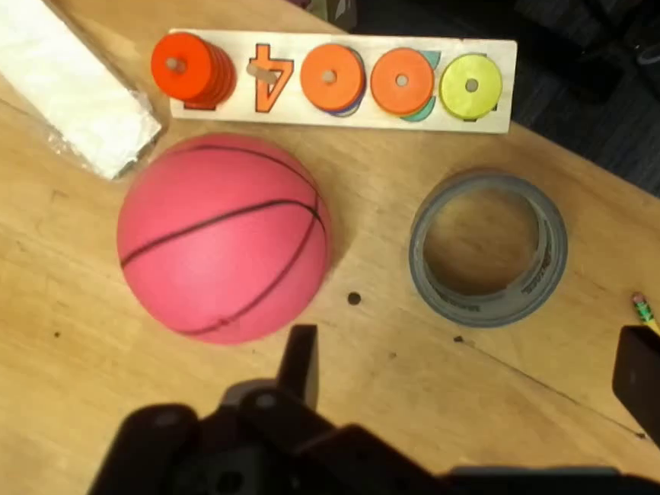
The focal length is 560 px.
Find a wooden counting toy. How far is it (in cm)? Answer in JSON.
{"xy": [342, 81], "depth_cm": 32.5}
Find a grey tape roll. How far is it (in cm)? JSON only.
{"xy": [487, 249], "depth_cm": 37.3}
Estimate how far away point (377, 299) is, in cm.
38.8
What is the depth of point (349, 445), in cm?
9.3
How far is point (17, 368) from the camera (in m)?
0.429
